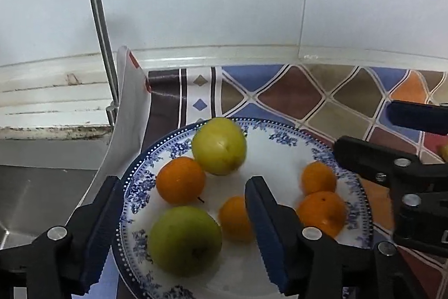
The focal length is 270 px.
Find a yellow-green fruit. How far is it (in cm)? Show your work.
Location: (219, 146)
Endpoints: (202, 125), (238, 167)
Size in pixels = sqrt((238 - 202)**2 + (167 - 125)**2) = 55 px
Actual size ~ 4.8 cm
Distance from the camera = focal length * actual size / size in pixels = 270 * 4.8 / 55 = 23.6 cm
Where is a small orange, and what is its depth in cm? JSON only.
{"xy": [236, 219], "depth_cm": 17.5}
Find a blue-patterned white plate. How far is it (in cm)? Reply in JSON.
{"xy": [231, 285], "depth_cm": 15.8}
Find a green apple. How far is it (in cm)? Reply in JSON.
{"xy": [185, 241], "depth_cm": 15.1}
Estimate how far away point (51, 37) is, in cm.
31.8
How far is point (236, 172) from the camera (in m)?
0.239
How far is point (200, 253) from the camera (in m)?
0.152
